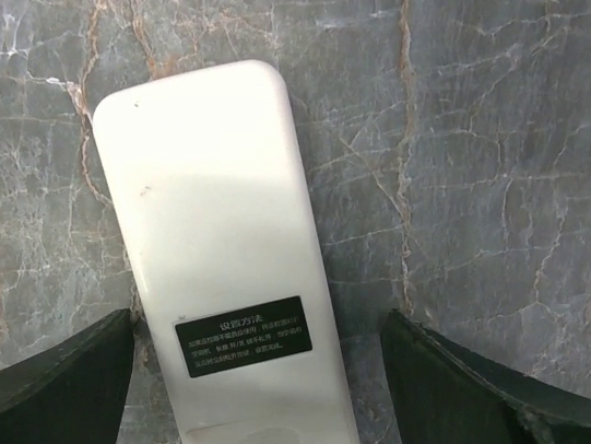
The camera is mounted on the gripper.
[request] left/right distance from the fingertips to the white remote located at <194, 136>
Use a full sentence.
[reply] The lateral move that lines the hand up with the white remote located at <194, 136> is 0.016 m to the left.
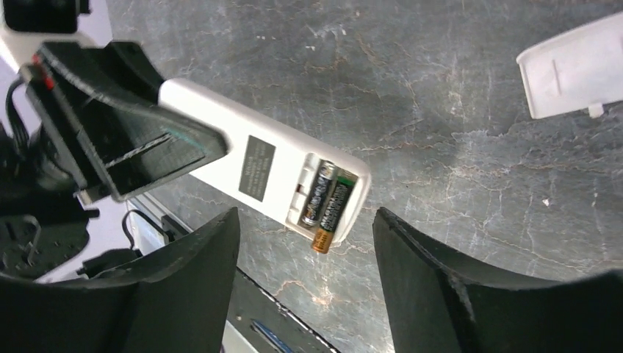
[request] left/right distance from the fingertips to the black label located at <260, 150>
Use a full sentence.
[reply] The lateral move that lines the hand up with the black label located at <260, 150> is 0.025 m to the left.
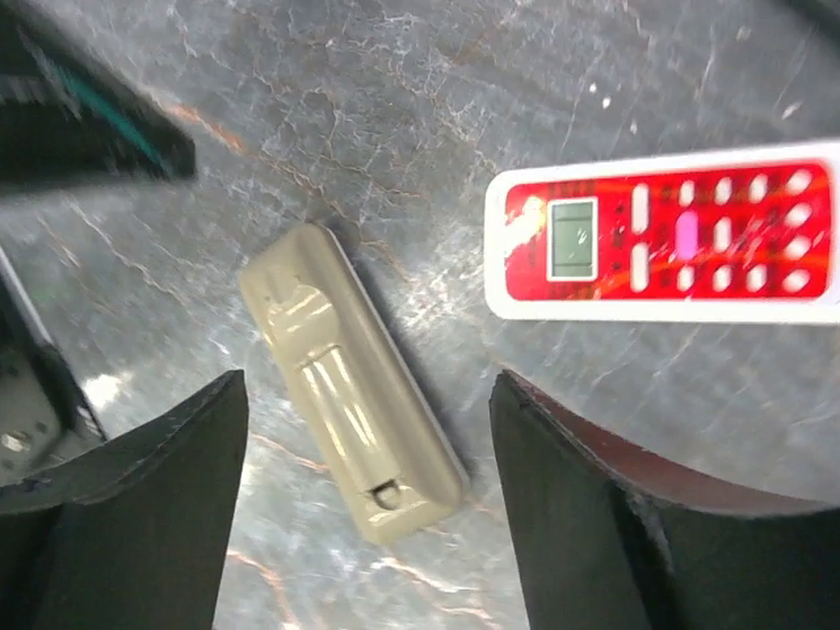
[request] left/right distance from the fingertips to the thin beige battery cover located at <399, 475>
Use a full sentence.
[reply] The lateral move that lines the hand up with the thin beige battery cover located at <399, 475> is 0.011 m to the right.
